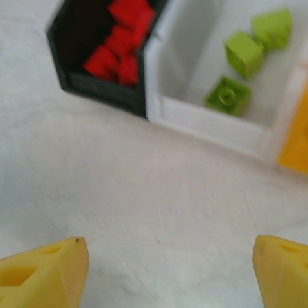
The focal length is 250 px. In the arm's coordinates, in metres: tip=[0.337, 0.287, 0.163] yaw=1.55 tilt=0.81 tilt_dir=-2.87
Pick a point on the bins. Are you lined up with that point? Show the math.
Bins: pixel (214, 125)
Where the gripper would land if lowered straight down: (217, 241)
Gap right in the picture ≈ 0.009 m
Gap up in the picture ≈ 0.092 m
Picture right, in the arm's axes = (cos(yaw), sin(yaw)) = (cos(1.55), sin(1.55)) = (0.021, 1.000)
Picture up, in the arm's axes = (-sin(yaw), cos(yaw)) = (-1.000, 0.021)
Move = gap right × picture right + gap up × picture up = 0.009 × (0.021, 1.000) + 0.092 × (-1.000, 0.021) = (-0.092, 0.011) m
New position = tip + move = (0.337, 0.287) + (-0.092, 0.011) = (0.245, 0.298) m
Distance to move = √((-0.092)² + 0.011²) = 0.093 m
Lined up (within 0.02 m)? 0.093 ≥ 0.02, so no
